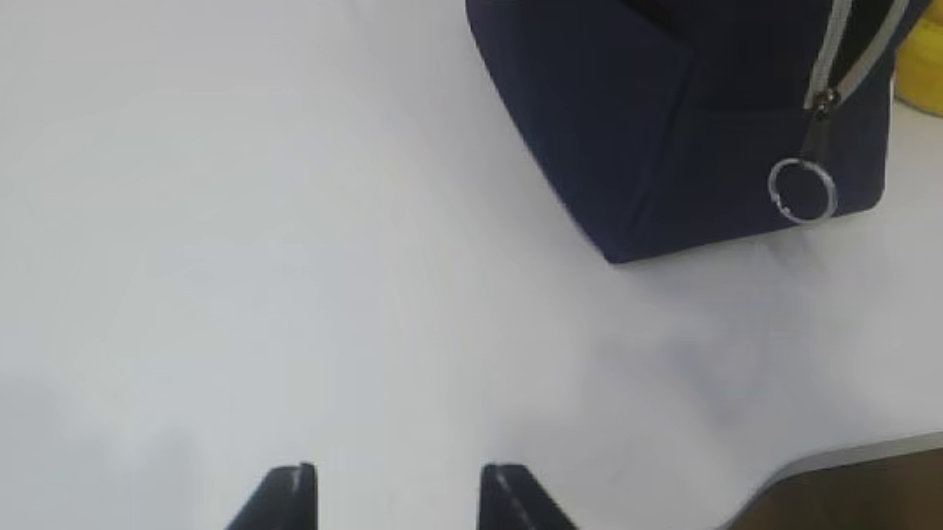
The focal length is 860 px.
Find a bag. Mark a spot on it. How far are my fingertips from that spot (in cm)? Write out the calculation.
Where the fingertips would meet: pixel (397, 528), depth ≈ 12.0 cm
Bag: pixel (699, 65), depth ≈ 33.0 cm
Ahead = object depth − fingertip depth = 33.0 − 12.0 = 21.0 cm
Right of the fingertips ≈ 11.9 cm
Down from the fingertips ≈ -12.1 cm
Straight-line distance = √(ahead² + right² + down²) = √(21.0² + 11.9² + (-12.1)²) = 27.0 cm
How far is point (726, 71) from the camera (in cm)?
33.1
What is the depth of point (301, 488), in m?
0.107
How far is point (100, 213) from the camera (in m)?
0.461
